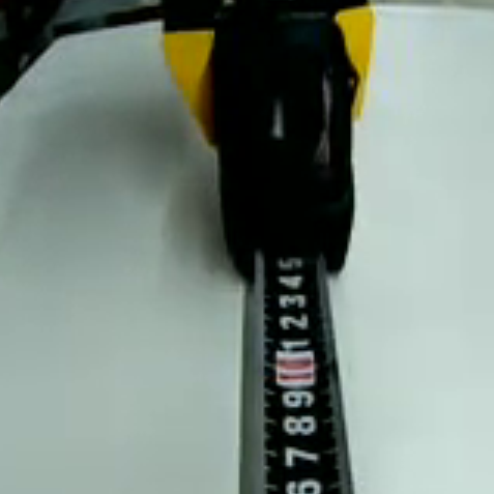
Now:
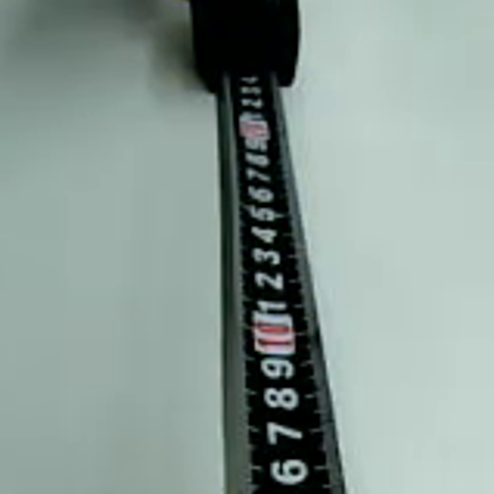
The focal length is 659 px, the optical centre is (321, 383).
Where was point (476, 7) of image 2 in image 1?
out of view
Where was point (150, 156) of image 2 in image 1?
[155, 374]
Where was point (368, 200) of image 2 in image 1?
[424, 464]
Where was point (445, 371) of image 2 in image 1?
out of view
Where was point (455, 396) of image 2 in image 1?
out of view
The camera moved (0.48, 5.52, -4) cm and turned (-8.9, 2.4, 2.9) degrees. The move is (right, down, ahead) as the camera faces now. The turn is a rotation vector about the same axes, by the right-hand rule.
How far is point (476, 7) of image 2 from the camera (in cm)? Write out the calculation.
Same point in image 1: out of view, so can't triangulate
Estimated depth ~ 31.0 cm
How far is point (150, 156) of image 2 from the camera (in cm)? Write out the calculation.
Same point in image 1: (155, 374)
Lens distortion: too large to triangulate
Estimated depth ~ 23.1 cm
